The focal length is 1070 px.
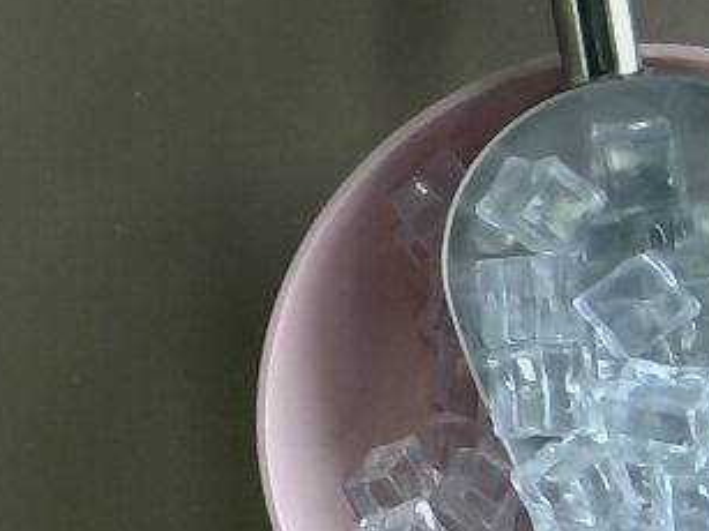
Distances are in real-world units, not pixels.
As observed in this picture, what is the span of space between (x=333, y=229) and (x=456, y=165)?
45 millimetres

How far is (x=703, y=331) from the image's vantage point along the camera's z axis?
28.3cm

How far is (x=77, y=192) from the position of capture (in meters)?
0.402

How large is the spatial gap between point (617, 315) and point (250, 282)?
0.502 ft

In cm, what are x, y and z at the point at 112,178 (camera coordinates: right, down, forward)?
(-9.2, -3.3, 40.0)

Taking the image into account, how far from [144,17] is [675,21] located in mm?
190

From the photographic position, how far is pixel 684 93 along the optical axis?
0.267m

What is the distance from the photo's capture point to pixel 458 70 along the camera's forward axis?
15.02 inches

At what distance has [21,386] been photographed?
404 millimetres

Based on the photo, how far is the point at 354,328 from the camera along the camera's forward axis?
337 mm

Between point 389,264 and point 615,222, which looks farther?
point 389,264

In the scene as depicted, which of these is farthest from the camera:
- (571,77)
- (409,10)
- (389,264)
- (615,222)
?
(409,10)

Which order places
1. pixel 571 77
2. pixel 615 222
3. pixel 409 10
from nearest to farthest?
pixel 571 77, pixel 615 222, pixel 409 10

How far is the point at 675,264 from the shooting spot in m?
0.284

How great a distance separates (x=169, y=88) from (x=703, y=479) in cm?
23.3

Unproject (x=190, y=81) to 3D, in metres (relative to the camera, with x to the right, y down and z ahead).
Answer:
(-0.061, -0.068, 0.395)

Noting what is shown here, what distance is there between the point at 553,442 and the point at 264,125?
16.6 cm

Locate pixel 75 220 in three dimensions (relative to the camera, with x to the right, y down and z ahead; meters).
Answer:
(-0.106, -0.017, 0.402)

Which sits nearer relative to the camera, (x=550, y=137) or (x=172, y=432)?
(x=550, y=137)

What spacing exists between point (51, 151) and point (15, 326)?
69mm

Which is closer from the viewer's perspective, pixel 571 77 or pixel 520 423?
pixel 571 77

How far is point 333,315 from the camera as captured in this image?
321 millimetres

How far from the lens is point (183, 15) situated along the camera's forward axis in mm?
396
